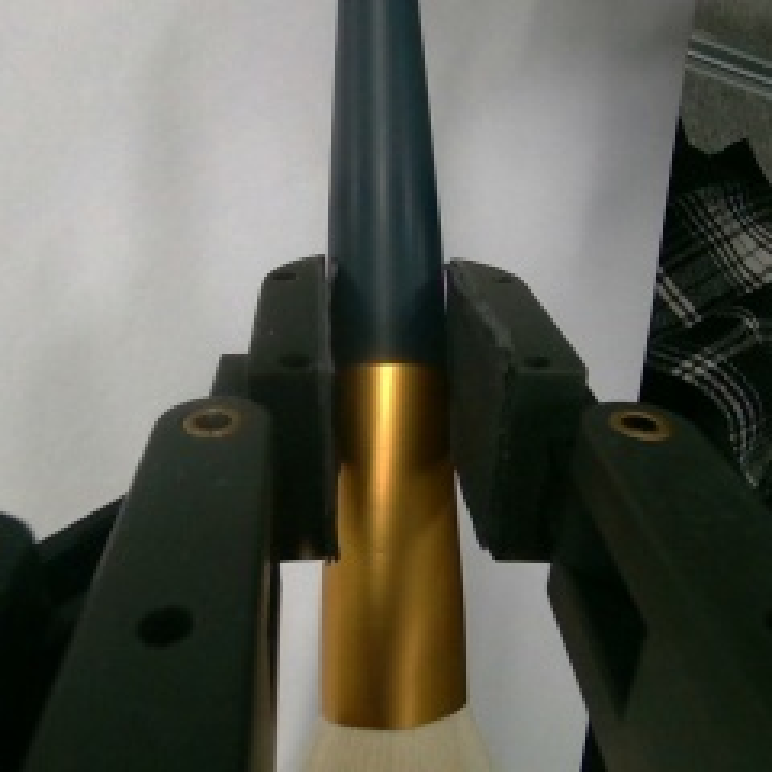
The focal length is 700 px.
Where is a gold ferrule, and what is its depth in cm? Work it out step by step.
Pixel: (390, 667)
Endpoints: (394, 365), (394, 728)
Span in pixels = 728 − 365 = 363 px
Physical span ≈ 4.5 cm
Depth = focal length × physical span ÷ span in pixels = 700 × 4.5 ÷ 363 = 8.7 cm
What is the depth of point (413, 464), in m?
0.090
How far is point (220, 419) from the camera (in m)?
0.074
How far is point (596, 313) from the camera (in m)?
0.205
